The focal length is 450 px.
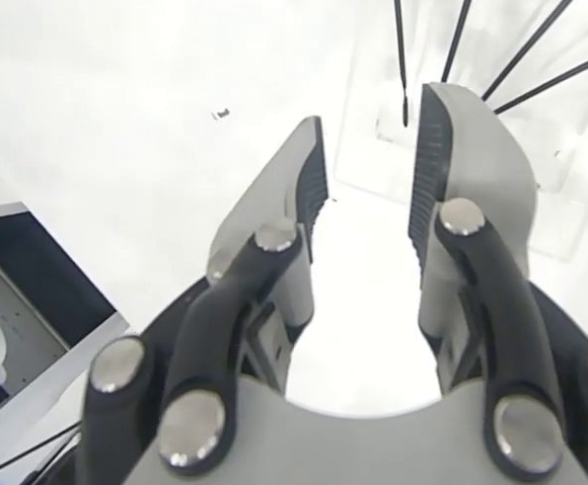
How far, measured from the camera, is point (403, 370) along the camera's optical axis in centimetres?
27.5

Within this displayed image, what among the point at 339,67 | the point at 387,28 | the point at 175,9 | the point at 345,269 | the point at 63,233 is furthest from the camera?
the point at 63,233

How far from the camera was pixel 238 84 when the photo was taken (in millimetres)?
222

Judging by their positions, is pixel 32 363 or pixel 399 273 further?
pixel 32 363

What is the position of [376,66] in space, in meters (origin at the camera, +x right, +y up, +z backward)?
(0.036, 0.078, -0.181)

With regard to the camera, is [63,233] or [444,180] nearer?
[444,180]

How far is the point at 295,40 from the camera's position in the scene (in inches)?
7.58

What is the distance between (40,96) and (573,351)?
332 mm

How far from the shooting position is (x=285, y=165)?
10.8cm

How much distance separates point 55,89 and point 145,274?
0.456 feet

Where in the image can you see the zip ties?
(395, 4)

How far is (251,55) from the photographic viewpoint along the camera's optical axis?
0.209 meters

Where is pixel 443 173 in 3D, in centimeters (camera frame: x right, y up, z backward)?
(3.3, 1.5, -9.4)

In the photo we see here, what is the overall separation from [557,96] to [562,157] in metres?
0.027

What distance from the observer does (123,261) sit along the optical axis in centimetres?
35.4

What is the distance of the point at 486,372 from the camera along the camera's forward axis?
6.7 cm

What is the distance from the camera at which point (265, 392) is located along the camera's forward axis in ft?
0.235

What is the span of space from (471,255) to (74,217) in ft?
1.101
